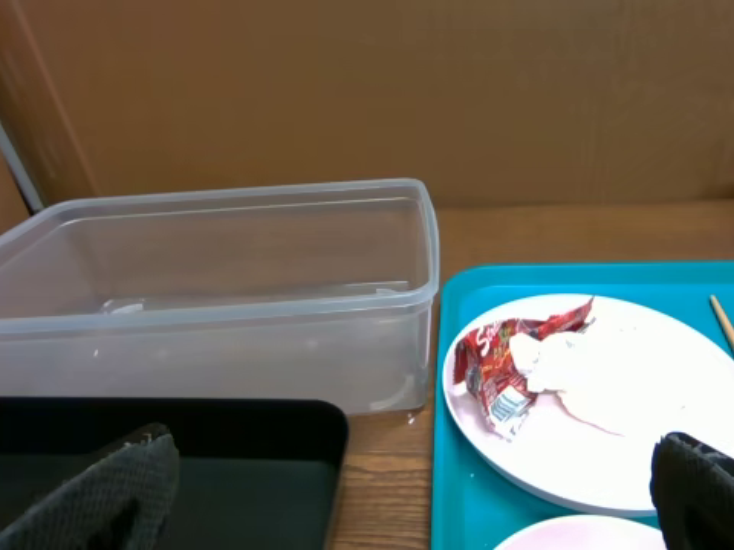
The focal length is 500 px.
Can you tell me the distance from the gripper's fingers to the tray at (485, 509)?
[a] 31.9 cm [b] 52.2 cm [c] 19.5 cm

c

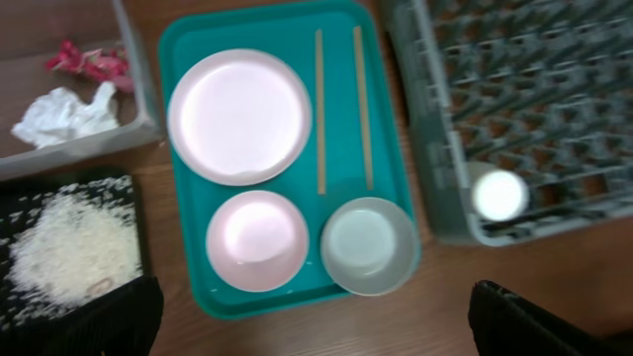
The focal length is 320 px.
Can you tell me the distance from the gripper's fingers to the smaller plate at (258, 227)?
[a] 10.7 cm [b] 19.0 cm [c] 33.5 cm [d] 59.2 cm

c

